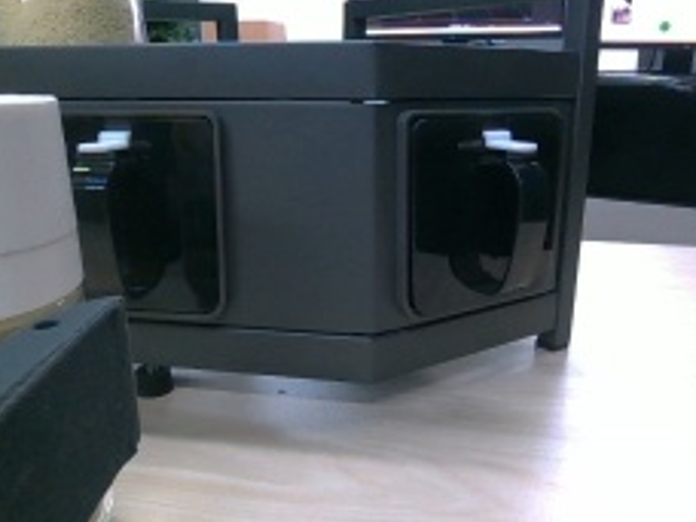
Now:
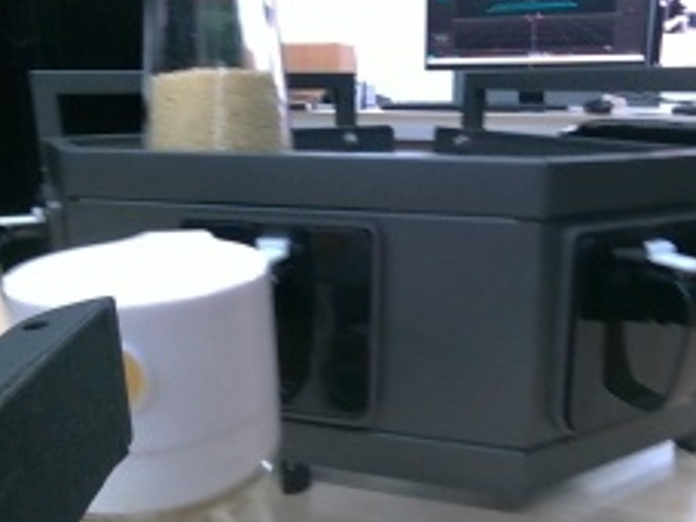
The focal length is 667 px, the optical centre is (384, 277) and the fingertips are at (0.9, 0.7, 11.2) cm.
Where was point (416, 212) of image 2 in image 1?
[254, 99]
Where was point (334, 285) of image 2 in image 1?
[180, 176]
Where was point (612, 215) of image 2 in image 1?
[447, 101]
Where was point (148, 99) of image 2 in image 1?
out of view
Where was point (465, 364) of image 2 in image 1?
[311, 252]
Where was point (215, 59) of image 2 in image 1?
out of view
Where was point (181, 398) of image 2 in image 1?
out of view
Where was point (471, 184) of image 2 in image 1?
[304, 67]
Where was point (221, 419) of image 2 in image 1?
out of view
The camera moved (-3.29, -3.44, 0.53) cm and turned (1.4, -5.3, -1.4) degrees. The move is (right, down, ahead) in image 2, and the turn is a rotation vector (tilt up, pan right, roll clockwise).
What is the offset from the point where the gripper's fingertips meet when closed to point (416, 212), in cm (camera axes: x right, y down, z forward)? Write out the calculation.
In image 1: (254, 99)
Lens distortion: small
With the camera's turn undone = (254, 99) rotated by (-1.4, 5.3, 1.4) degrees = (322, 116)
Shift in y = 116 - 212 = -96 px
Pixels from centre = 116 - 277 = -161 px
Depth = (focal length × move down - pixels from centre × move ahead) / shift = (667 × (-3.44) - (-161) × 0.53) / (-96) = (-2294.48 - (-85.33)) / (-96) = -2209.15 / (-96) = 23.0 cm
Right of the camera = (x - centre x) × depth / focal length = (416 - 384) × 23.0 / 667 = 1.1 cm
Down from the camera = (y - centre y) × depth / focal length = (212 - 277) × 23.0 / 667 = -2.2 cm
From the fingertips = (right, down, depth) - fingertips = (1.1, -2.2, 23.0) - (0.9, 0.7, 11.2) = (0.2, -2.9, 11.8) cm
Between the fingers? no
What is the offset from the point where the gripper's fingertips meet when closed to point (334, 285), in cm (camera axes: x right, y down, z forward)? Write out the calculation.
In image 1: (180, 176)
Lens distortion: small
With the camera's turn undone = (180, 176) rotated by (-1.4, 5.3, 1.4) degrees = (249, 191)
Shift in y = 191 - 285 = -94 px
Pixels from centre = 191 - 277 = -86 px
Depth = (focal length × move down - pixels from centre × move ahead) / shift = (667 × (-3.44) - (-86) × 0.53) / (-94) = (-2294.48 - (-45.58)) / (-94) = -2248.9 / (-94) = 23.9 cm
Right of the camera = (x - centre x) × depth / focal length = (334 - 384) × 23.9 / 667 = -1.8 cm
Down from the camera = (y - centre y) × depth / focal length = (285 - 277) × 23.9 / 667 = 0.3 cm
From the fingertips = (right, down, depth) - fingertips = (-1.8, 0.3, 23.9) - (0.9, 0.7, 11.2) = (-2.7, -0.4, 12.7) cm
Between the fingers? no
